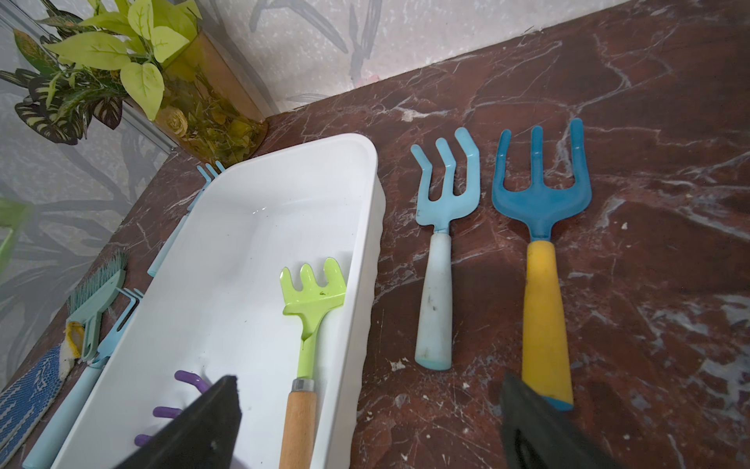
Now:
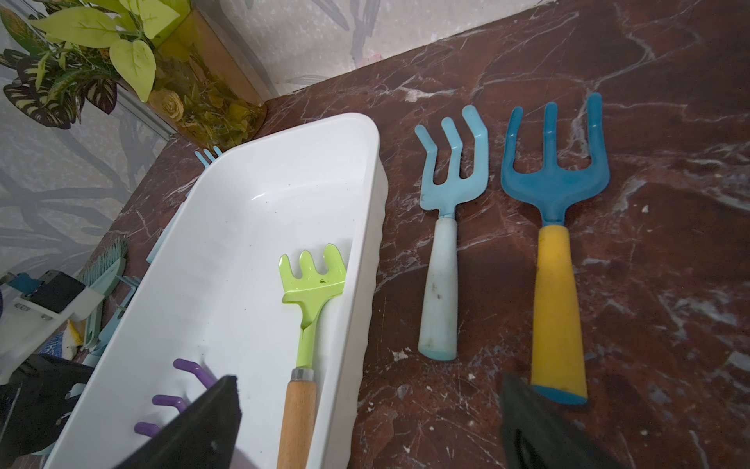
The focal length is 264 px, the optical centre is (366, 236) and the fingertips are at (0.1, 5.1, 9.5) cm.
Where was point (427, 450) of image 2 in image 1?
[424, 458]
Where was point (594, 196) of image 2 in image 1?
[578, 213]
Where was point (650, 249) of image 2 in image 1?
[629, 263]
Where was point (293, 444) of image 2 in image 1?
[294, 453]
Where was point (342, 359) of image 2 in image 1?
[343, 370]
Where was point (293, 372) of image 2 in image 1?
[294, 382]
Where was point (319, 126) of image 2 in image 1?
[319, 145]
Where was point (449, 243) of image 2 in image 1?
[444, 257]
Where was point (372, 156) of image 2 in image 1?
[370, 174]
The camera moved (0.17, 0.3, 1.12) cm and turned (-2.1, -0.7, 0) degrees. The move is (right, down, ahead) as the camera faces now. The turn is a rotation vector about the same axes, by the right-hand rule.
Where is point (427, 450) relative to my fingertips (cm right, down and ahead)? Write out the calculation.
In image 1: (424, 458)
Lens distortion: small
Corrected for the turn = (424, 458) rotated by (2.1, 0.7, 0) degrees = (426, 443)
Parallax in y = 443 − 450 = -7 px, too small to triangulate
Estimated depth ≈ 17.0 cm
Right of the camera ≈ 4.0 cm
Down from the camera ≈ 12.9 cm
From the fingertips = (right, down, depth) − fingertips = (4.0, 12.9, 17.0) − (0.1, 5.1, 9.5) = (3.9, 7.8, 7.5) cm
Between the fingers? no
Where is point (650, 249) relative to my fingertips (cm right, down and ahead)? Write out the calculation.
In image 1: (629, 263)
Lens distortion: small
Corrected for the turn = (629, 263) rotated by (2.1, 0.7, 0) degrees = (635, 254)
Parallax in x = 635 − 650 = -15 px
Pixels from centre = 635 − 366 = 269 px
Depth = (focal length × move right − pixels from centre × move ahead) ÷ parallax = (264 × 0.17 − 269 × 1.12) ÷ (-15) = (44.88 − 301.28) ÷ (-15) = -256.4 ÷ (-15) = 17.1 cm
Right of the camera = (x − centre x) × depth ÷ focal length = (650 − 366) × 17.1 ÷ 264 = 18.4 cm
Down from the camera = (y − centre y) × depth ÷ focal length = (249 − 236) × 17.1 ÷ 264 = 0.8 cm
From the fingertips = (right, down, depth) − fingertips = (18.4, 0.8, 17.1) − (0.1, 5.1, 9.5) = (18.3, -4.3, 7.6) cm
Between the fingers? no
